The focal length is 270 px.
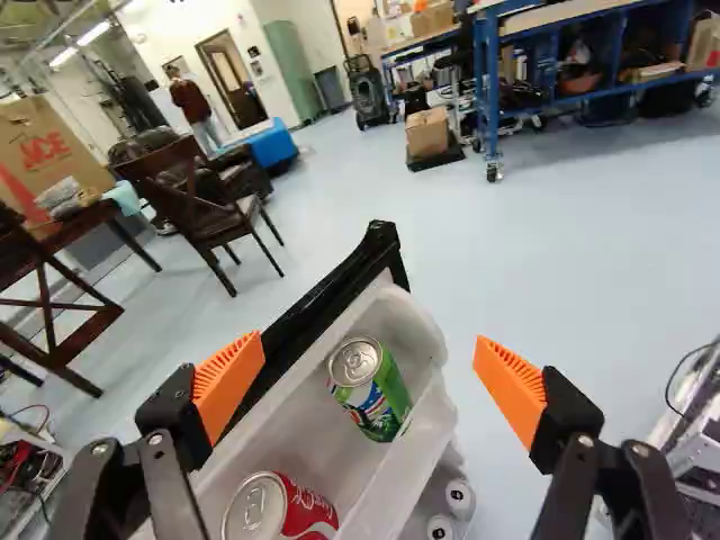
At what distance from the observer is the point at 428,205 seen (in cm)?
196.9

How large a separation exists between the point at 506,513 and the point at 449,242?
47.90 inches

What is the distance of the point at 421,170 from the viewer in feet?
8.133

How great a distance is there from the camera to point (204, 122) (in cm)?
483.3

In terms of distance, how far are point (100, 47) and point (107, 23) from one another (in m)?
0.583

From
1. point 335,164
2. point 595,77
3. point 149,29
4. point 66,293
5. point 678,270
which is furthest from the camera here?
point 149,29

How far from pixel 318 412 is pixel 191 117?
6148 mm

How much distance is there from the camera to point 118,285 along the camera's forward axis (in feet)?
8.310

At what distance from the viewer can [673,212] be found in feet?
4.120

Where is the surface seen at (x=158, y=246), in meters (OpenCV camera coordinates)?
(-2.432, -0.376, 3.019)

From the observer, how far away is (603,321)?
97.0cm

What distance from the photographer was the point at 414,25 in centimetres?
340.6

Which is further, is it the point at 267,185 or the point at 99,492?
the point at 267,185

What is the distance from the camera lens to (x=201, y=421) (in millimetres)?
114

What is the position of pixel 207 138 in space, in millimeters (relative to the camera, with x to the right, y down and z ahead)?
(-3087, -2646, 4988)

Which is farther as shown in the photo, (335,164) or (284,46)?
(284,46)

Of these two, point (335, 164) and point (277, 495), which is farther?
point (335, 164)

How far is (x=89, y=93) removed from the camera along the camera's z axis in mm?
6230

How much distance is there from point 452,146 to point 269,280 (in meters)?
2.049

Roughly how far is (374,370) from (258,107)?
8128mm

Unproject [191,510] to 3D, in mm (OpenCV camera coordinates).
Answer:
(-55, 70, 79)

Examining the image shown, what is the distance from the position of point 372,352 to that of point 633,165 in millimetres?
2228

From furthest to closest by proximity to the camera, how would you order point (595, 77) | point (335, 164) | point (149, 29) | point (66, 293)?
point (149, 29), point (335, 164), point (66, 293), point (595, 77)
